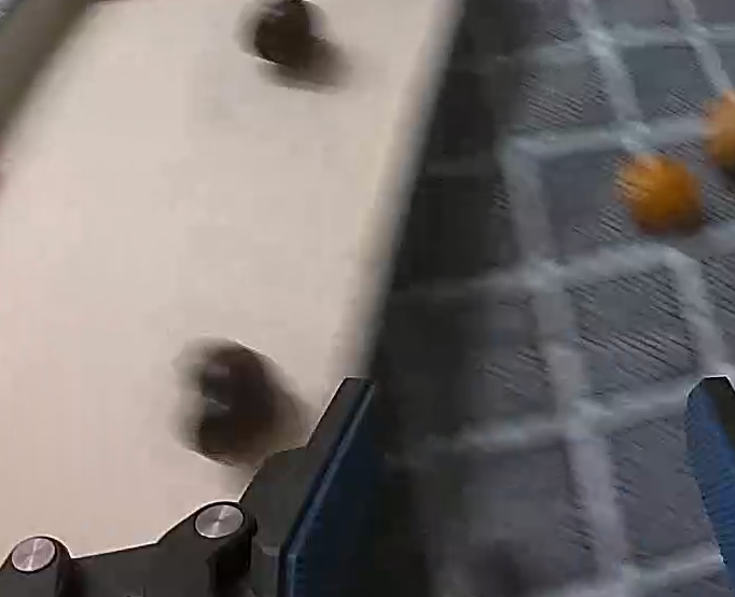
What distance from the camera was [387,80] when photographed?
0.221 m

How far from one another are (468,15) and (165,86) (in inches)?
4.75

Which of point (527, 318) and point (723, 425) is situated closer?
point (723, 425)

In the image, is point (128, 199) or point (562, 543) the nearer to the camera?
point (562, 543)

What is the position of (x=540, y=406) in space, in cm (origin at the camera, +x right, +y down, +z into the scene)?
(4.3, 2.8, 16.3)

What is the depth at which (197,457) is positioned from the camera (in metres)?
0.174

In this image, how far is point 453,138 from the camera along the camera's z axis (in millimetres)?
207

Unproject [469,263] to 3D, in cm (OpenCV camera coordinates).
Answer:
(2.9, -1.0, 18.5)

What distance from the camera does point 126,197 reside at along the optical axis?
0.220 m

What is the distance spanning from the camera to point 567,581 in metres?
0.142

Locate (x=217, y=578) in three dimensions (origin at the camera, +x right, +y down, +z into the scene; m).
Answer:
(-0.020, 0.034, 0.076)

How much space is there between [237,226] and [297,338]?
4.4 cm

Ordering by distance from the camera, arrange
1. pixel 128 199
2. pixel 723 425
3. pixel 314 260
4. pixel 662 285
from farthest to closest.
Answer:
1. pixel 128 199
2. pixel 314 260
3. pixel 662 285
4. pixel 723 425

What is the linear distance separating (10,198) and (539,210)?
0.200 metres

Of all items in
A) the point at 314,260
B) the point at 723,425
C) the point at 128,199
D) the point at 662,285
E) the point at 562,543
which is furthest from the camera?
the point at 128,199

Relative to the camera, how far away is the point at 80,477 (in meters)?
0.178

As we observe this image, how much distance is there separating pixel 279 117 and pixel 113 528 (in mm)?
141

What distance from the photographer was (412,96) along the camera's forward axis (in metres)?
0.215

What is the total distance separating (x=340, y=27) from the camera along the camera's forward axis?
0.239m

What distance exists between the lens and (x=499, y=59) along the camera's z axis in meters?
0.219

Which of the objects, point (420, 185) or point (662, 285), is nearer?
point (662, 285)

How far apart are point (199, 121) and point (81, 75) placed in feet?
0.261

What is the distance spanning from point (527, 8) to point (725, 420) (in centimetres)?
18.9
